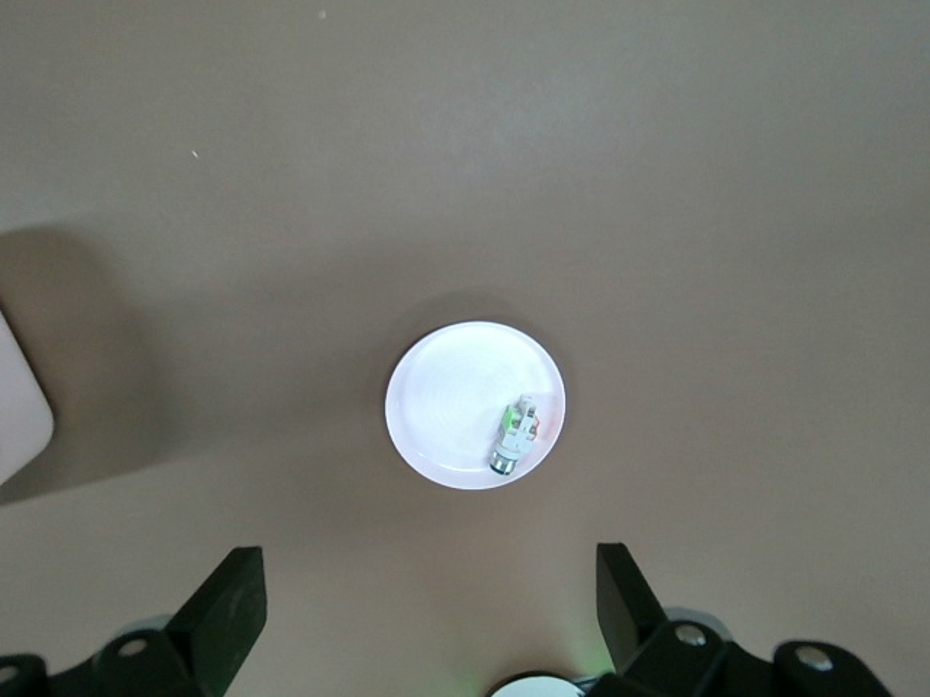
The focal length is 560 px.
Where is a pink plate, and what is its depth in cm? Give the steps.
Location: (475, 404)
Edges: (384, 405), (565, 405)
Size in the image = 565 - 384 = 181 px
Real size ~ 18.7 cm
Distance from the camera = focal length * real size / size in the image = 560 * 18.7 / 181 = 57.9 cm
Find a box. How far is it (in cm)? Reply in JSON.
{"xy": [18, 400], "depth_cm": 50.5}
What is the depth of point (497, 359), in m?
0.57
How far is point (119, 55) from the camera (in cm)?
47.8
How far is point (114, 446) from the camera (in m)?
0.58
